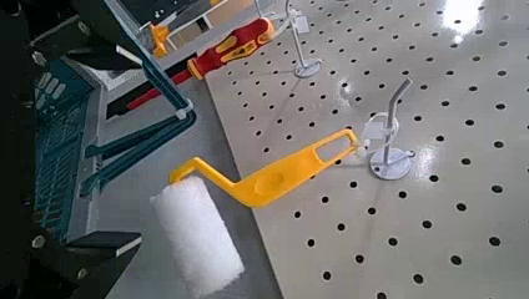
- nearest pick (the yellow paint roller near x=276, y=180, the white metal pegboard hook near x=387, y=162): The yellow paint roller.
